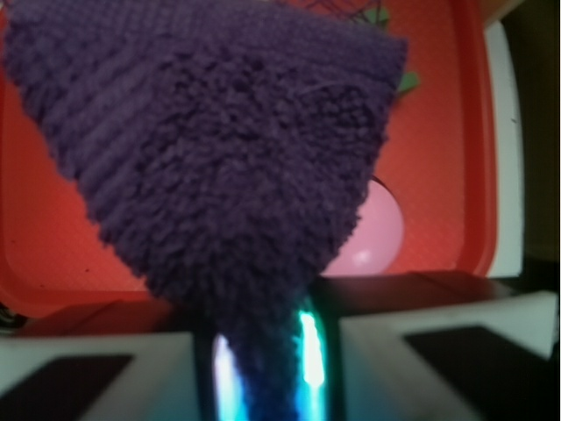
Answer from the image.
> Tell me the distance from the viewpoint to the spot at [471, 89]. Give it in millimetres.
It's about 206 mm away.
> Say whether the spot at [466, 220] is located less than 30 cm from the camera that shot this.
yes
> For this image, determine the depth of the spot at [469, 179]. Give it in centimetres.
It's roughly 21.1 cm from the lens.
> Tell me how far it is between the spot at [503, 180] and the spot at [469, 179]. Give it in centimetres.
It's about 3.6 cm.
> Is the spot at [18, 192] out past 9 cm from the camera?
yes
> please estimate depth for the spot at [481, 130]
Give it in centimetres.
Somewhere near 20.2 cm.
